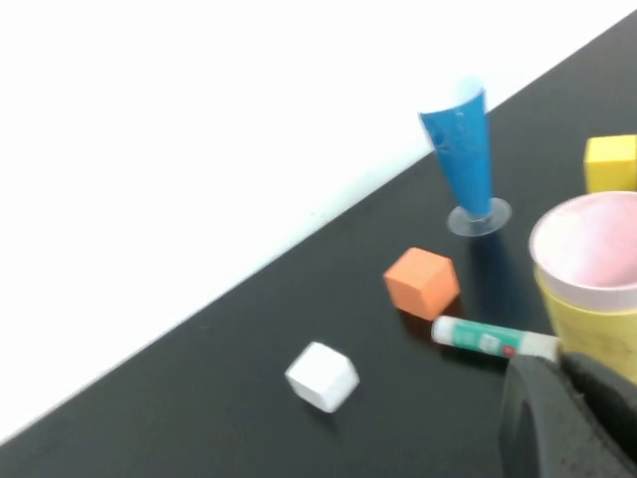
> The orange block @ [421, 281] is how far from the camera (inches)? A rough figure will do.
18 in
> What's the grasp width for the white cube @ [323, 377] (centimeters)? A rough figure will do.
5 cm
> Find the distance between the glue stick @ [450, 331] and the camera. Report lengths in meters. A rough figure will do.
0.43 m
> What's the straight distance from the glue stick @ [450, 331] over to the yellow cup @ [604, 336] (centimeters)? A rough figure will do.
12 cm
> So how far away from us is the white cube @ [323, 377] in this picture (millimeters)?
429 mm
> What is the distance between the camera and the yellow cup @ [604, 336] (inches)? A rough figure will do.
12 in
